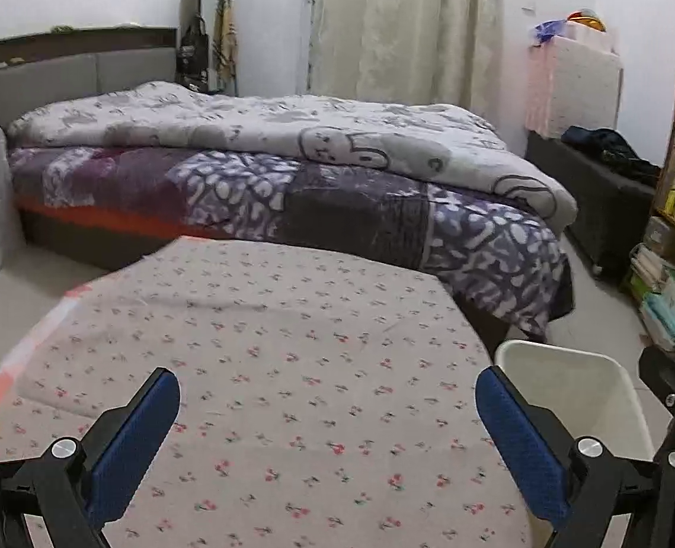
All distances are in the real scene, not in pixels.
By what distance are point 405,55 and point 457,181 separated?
2.013 metres

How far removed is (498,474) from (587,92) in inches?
85.05

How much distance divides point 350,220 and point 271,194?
0.160 m

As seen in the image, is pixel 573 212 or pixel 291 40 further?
pixel 291 40

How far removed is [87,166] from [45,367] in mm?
720

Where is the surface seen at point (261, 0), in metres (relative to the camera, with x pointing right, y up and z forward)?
(-0.583, 2.127, 2.220)

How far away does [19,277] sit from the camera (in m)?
0.901

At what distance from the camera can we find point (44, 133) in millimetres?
1023

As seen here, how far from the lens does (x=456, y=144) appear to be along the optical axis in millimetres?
768

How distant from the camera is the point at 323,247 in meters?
0.665

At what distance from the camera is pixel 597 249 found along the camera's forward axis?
3.701ft

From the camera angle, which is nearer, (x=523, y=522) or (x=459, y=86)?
(x=523, y=522)

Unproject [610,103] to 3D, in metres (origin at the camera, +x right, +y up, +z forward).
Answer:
(1.595, 0.985, 1.508)

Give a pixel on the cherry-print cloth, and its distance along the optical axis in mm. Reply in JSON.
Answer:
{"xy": [281, 387], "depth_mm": 374}

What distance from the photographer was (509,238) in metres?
0.583

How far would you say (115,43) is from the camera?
1.520m

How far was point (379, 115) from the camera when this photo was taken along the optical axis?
132.8cm

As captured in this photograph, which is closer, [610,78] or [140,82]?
[610,78]
